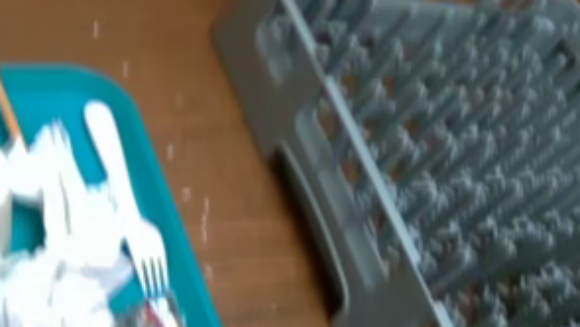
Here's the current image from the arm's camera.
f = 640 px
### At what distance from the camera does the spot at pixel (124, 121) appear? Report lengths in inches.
19.5

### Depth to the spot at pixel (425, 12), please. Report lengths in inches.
27.3

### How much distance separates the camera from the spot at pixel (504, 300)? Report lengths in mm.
563

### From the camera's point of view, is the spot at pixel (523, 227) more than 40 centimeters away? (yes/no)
yes

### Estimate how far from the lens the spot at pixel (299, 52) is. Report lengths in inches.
20.4

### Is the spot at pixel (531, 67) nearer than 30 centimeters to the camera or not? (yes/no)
no

